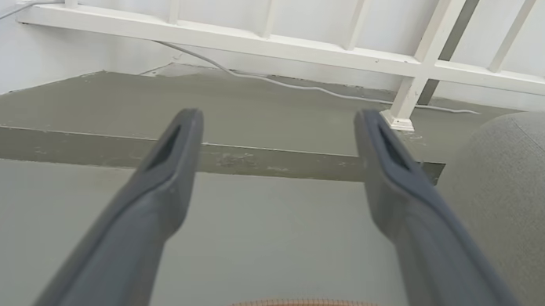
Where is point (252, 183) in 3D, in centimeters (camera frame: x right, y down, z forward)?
(-4.0, 6.1, 79.2)

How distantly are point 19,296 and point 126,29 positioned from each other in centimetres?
46.8

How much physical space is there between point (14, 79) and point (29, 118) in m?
0.106

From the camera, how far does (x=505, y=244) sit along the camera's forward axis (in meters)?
0.544

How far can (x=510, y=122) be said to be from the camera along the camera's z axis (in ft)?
1.960

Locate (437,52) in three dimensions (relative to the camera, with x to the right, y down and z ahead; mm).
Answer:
(373, -228, 848)

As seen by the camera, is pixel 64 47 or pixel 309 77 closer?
pixel 64 47

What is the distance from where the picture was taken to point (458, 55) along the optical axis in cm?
108.5

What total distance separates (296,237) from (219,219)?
14.1 centimetres

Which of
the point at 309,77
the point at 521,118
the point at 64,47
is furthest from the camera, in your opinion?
the point at 309,77

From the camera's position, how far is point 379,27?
40.31 inches

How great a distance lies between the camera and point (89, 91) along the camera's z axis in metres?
0.790

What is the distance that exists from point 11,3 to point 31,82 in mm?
176

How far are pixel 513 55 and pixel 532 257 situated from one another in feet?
2.321

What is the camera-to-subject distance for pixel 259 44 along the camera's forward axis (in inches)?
29.92

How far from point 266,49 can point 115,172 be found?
0.381 m

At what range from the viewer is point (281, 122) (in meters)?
0.863

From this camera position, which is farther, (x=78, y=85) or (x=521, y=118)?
(x=78, y=85)

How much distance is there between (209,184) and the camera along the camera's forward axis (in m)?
0.764

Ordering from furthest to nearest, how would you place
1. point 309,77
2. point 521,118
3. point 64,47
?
point 309,77
point 64,47
point 521,118

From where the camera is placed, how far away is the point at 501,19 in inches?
40.04

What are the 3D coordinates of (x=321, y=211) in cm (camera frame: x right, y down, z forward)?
(9.7, 11.4, 78.1)

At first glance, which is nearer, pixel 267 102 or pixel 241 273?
pixel 241 273
